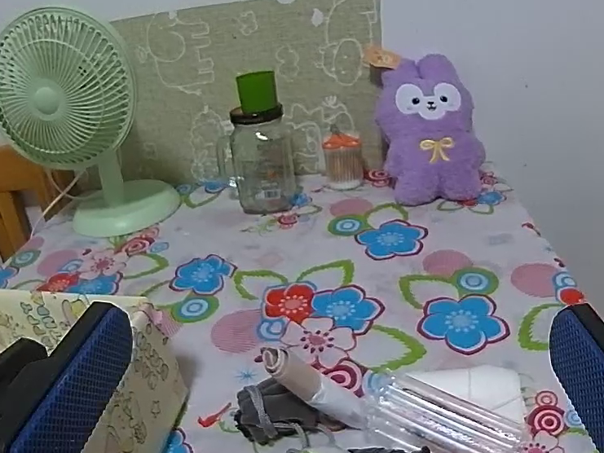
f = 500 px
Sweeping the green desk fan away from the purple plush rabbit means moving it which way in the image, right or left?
left
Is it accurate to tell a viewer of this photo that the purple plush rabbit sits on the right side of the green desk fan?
yes
